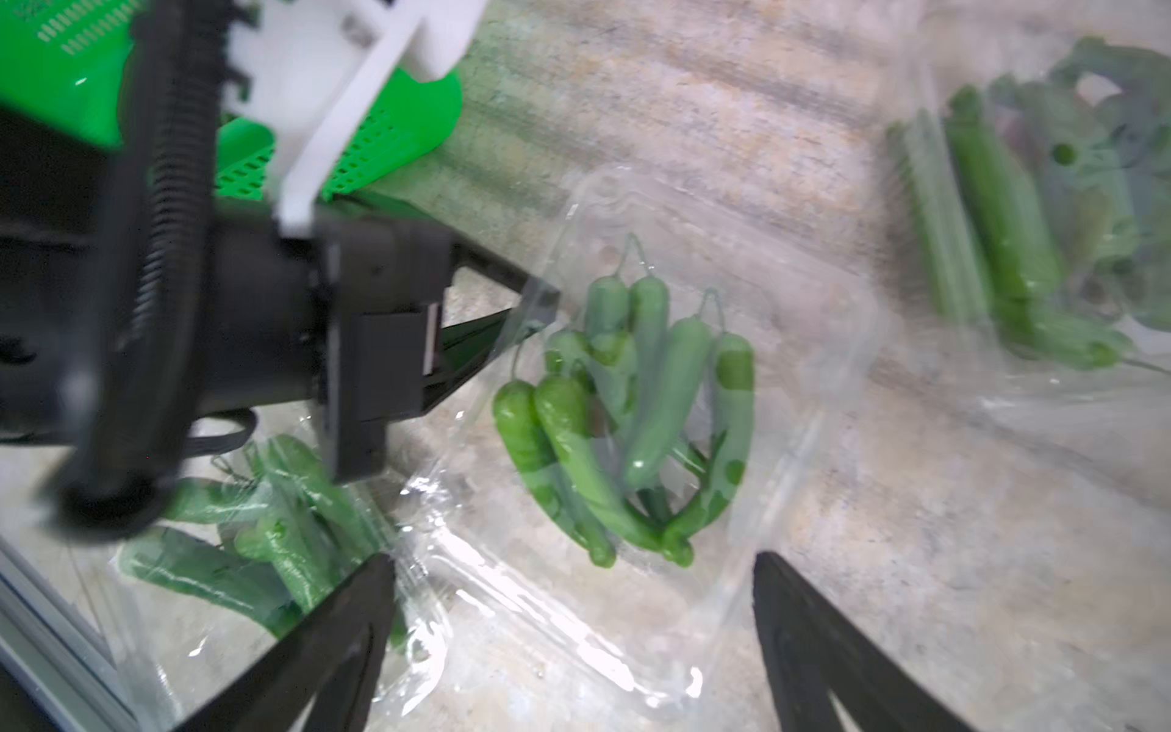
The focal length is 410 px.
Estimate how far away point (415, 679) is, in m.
0.229
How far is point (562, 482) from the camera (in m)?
0.177
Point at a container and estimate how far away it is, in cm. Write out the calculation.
Location: (636, 618)
Edge pixels: (529, 636), (760, 227)
Span in the image = sqrt((760 - 529)^2 + (636 - 227)^2) = 470 px
Actual span ≈ 24.5 cm
Distance = focal length * actual span / span in the image = 410 * 24.5 / 470 = 21.4 cm
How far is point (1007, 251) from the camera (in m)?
0.170
